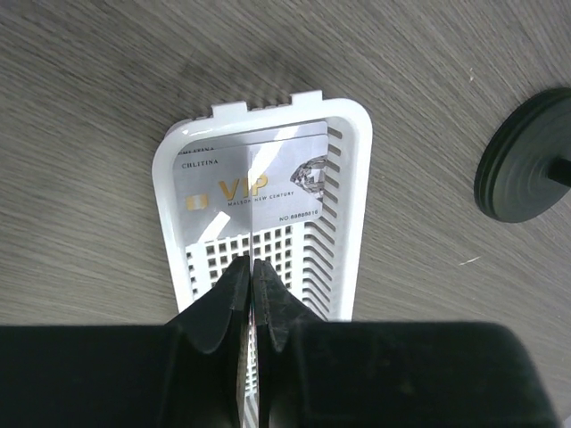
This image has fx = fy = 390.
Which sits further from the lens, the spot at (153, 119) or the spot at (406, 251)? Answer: The spot at (406, 251) lies farther out.
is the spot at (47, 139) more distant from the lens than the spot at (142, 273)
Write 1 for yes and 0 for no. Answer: 0
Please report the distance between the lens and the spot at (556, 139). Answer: The spot at (556, 139) sits about 29 cm away.
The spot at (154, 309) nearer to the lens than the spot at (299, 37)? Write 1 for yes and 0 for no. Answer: 0
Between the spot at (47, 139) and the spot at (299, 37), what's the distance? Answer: I get 13 cm.
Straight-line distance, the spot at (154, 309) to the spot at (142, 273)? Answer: ~3 cm
